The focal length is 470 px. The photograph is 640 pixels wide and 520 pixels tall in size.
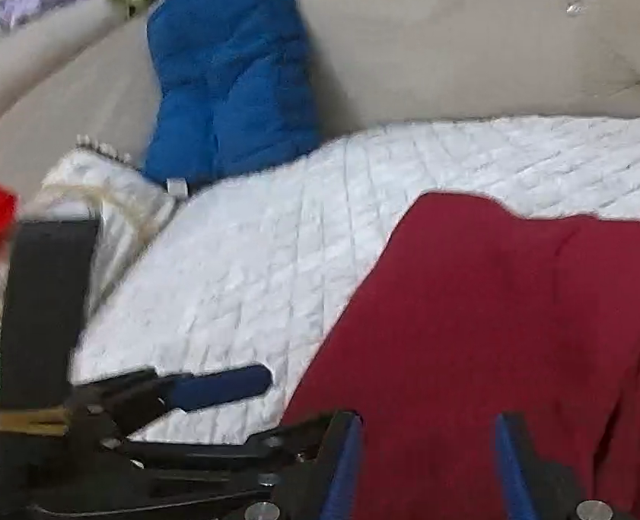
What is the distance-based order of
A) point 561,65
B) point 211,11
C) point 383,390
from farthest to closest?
point 211,11 > point 561,65 > point 383,390

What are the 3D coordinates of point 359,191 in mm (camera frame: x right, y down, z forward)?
(45, -81, 545)

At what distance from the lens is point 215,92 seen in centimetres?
85.0

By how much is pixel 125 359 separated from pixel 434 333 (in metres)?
0.433

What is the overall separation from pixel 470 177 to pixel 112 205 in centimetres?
63.9

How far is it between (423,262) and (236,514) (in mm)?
203

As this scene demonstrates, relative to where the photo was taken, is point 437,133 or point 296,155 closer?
point 437,133

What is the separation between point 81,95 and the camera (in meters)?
0.949

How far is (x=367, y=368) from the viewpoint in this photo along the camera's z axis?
0.737ft

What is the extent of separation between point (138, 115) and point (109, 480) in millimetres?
1040

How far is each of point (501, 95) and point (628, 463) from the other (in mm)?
506

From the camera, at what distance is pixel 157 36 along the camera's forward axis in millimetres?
909

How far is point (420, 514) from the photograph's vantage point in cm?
14.7

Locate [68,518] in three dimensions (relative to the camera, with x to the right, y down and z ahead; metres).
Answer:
(-0.076, 0.067, 0.104)

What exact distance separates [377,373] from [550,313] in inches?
3.39

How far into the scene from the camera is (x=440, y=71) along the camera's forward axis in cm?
59.1

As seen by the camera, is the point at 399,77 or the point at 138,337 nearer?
the point at 138,337

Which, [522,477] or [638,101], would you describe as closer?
[522,477]

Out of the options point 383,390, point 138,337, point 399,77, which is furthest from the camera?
point 399,77

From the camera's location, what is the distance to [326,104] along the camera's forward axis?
0.804 m

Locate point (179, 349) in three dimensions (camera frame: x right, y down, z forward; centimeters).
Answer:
(-15.0, 8.9, 47.0)

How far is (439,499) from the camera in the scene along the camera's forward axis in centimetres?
14.9

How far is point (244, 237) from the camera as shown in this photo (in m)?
0.603
